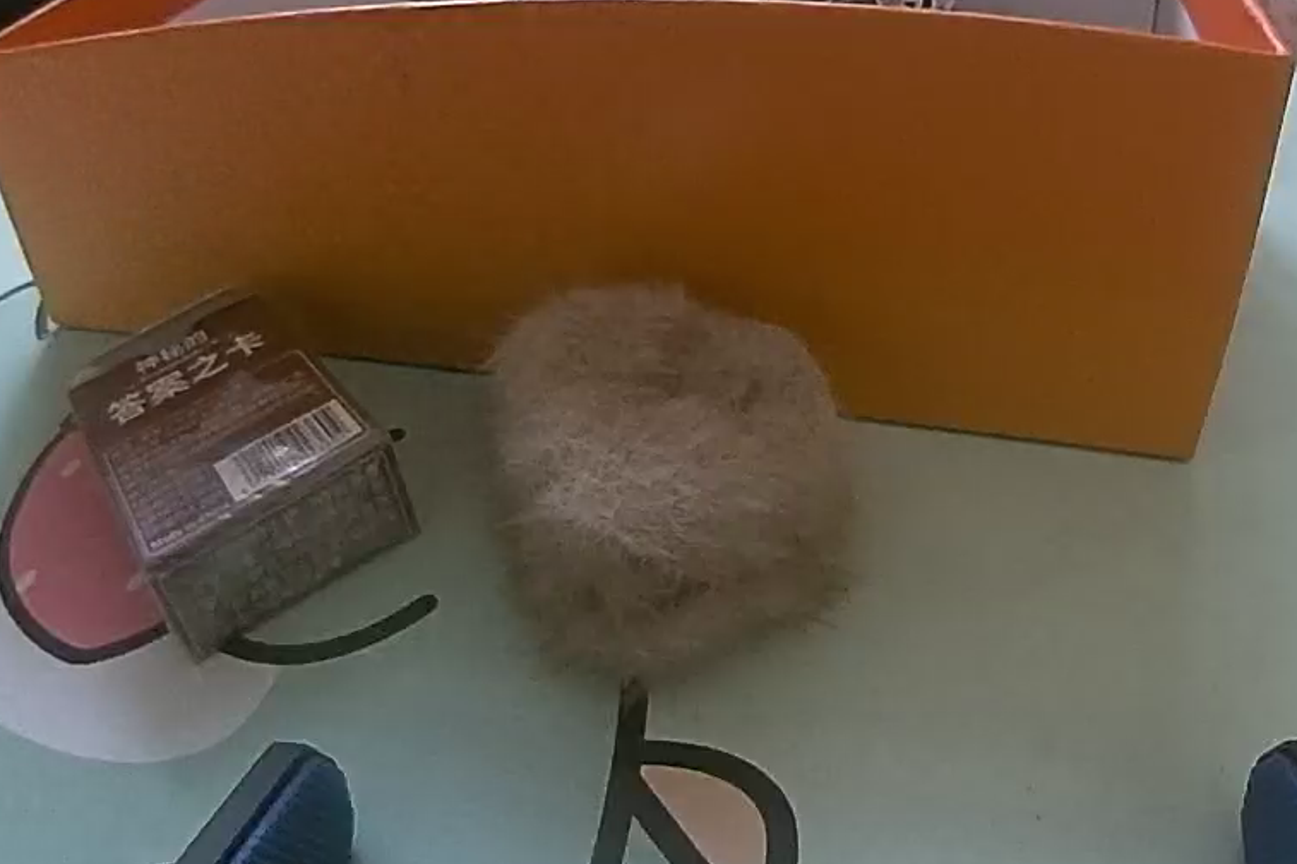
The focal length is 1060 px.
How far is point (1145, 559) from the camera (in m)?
0.144
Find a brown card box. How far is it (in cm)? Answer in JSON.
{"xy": [242, 470], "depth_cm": 13.2}
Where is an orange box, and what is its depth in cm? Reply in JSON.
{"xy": [627, 179], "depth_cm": 14.5}
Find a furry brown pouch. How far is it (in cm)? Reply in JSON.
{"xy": [670, 479], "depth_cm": 12.0}
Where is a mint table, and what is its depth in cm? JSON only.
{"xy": [1056, 659], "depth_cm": 13.1}
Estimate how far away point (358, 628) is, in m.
0.136
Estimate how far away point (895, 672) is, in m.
0.130
